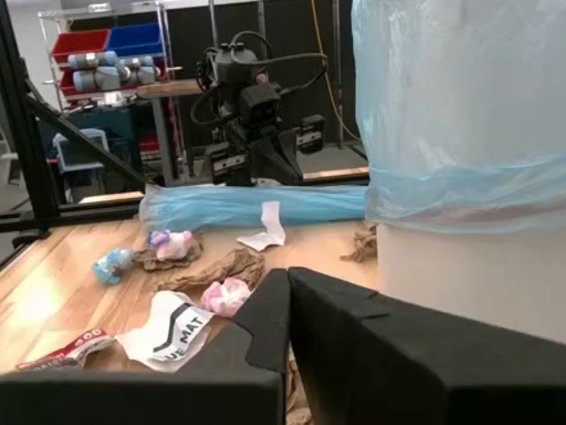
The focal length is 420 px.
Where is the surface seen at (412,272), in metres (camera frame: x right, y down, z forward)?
(0.087, 0.041, 0.292)

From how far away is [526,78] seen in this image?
22.0 cm

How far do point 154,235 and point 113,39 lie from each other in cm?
471.6

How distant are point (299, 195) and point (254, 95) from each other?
0.18 meters

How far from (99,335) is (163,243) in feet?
0.55

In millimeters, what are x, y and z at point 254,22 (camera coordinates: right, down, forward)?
(-319, -2082, 4532)

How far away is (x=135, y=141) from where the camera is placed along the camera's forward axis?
254.8 centimetres

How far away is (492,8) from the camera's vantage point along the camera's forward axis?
0.22m

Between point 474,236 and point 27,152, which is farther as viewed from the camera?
point 27,152

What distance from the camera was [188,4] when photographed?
14.989 feet

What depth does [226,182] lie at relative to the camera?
0.65 meters

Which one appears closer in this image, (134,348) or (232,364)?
(232,364)

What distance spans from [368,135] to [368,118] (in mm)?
12

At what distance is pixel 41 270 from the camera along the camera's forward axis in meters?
0.56

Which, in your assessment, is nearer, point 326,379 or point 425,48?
point 326,379

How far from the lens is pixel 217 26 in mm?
4621

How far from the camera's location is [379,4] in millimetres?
277

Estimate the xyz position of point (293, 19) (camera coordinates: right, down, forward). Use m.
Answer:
(0.099, -2.044, 4.425)

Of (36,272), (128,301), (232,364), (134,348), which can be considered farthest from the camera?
(36,272)

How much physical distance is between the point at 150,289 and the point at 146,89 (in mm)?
2211

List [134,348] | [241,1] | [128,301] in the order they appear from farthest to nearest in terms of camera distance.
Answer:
1. [241,1]
2. [128,301]
3. [134,348]

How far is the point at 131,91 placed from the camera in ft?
8.73

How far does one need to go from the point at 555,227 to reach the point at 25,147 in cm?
74.9
